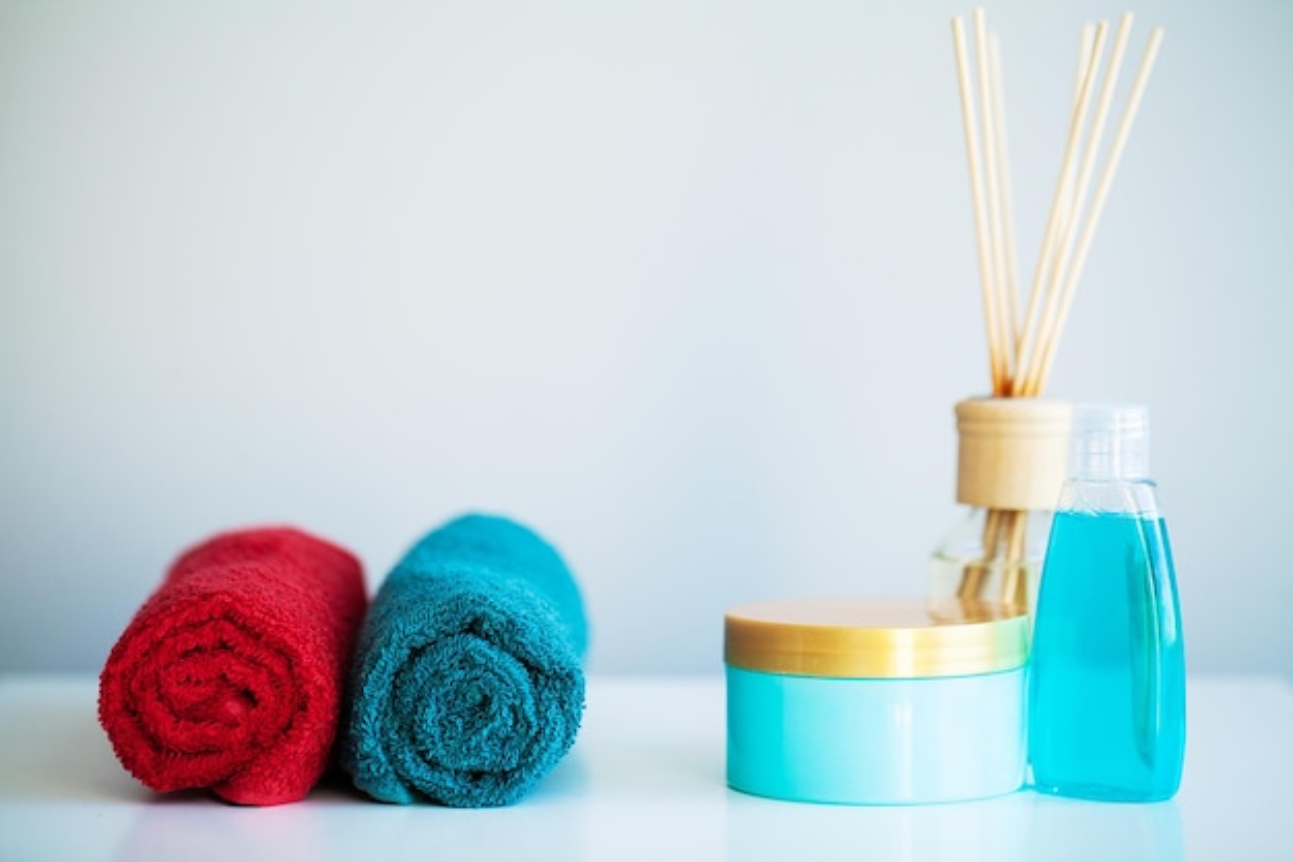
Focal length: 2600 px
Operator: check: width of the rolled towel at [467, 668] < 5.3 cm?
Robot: no
